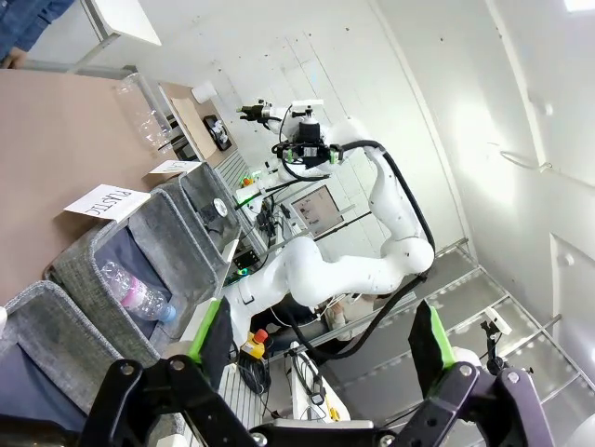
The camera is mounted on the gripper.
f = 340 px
Point 105,343 has a depth from the camera of 0.3m.
Relative to the camera, point 429,78 sits at a depth of 3.1m.
The distance from the camera to point 553,287 is 2.5m.
Measured point to point, point 105,343 and point 181,375 are 0.3m apart.
